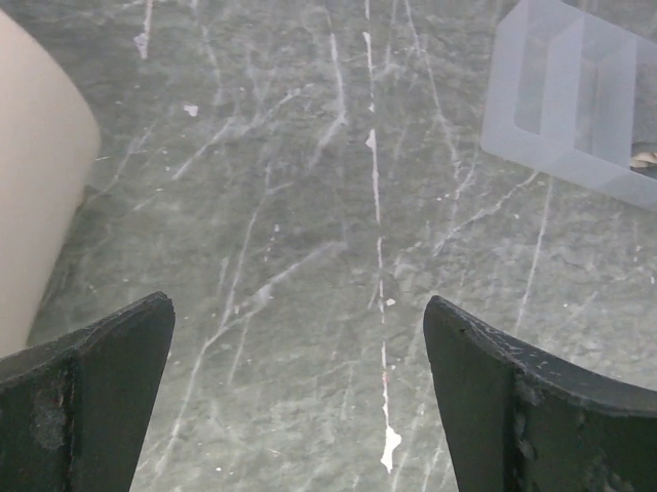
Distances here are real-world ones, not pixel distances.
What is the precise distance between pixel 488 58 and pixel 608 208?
0.732 ft

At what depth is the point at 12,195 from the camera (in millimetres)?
204

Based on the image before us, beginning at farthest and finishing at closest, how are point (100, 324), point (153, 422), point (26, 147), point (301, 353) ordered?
point (301, 353)
point (153, 422)
point (26, 147)
point (100, 324)

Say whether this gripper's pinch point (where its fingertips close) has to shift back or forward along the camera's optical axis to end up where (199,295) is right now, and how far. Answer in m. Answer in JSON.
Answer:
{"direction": "forward", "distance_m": 0.230}

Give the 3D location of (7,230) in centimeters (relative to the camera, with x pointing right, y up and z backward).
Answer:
(-15.3, 0.8, -20.4)

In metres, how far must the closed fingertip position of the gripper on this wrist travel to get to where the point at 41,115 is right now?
0.171

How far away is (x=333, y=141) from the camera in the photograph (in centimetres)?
44.2

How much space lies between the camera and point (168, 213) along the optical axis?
385 millimetres

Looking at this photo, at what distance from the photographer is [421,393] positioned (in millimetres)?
417

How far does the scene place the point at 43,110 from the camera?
217 millimetres

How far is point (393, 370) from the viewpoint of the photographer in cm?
41.4

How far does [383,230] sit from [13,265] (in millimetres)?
309

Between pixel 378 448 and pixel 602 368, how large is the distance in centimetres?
26.5

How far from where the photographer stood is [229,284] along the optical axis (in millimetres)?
388

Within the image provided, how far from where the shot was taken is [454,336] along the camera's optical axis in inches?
4.60

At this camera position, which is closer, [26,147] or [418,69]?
[26,147]

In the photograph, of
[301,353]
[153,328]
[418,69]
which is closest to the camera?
[153,328]

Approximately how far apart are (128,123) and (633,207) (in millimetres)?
564

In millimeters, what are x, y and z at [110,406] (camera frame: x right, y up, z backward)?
(-51, -38, -102)

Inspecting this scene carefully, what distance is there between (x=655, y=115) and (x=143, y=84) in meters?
0.546

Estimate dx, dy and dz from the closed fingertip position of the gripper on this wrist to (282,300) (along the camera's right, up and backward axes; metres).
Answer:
(-0.030, -0.031, -0.249)

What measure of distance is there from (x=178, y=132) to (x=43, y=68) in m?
0.188

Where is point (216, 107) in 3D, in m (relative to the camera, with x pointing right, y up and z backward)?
(-0.107, 0.132, -0.416)

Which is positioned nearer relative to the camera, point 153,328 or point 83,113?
point 153,328

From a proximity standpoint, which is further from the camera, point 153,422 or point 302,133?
point 302,133

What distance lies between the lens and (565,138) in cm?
47.9

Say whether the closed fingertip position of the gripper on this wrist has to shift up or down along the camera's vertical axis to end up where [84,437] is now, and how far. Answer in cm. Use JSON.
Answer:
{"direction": "down", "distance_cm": 2.2}
